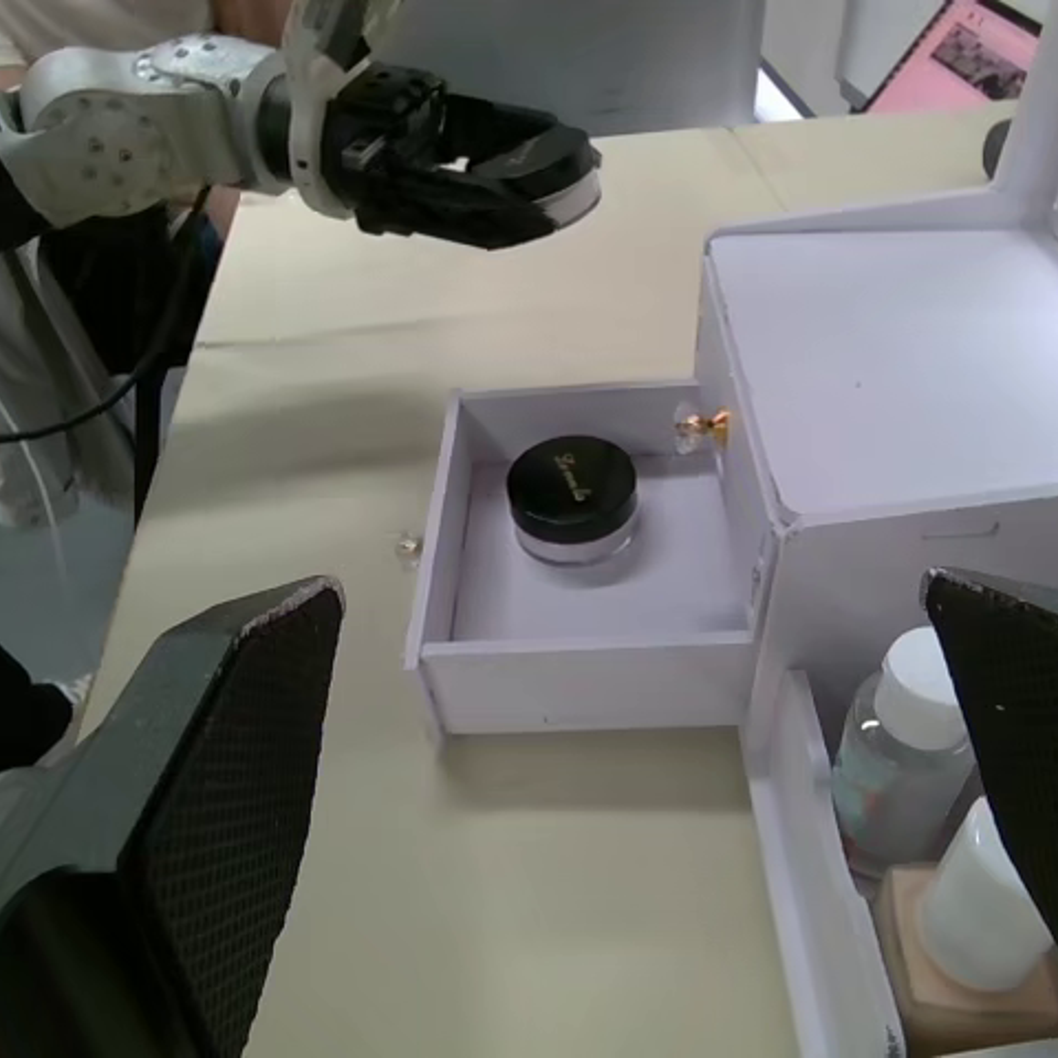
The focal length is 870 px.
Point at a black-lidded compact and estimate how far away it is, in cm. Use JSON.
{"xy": [574, 483], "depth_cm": 35.1}
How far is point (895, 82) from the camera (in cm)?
119.6
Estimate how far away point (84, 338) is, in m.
1.11
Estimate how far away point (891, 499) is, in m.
0.23
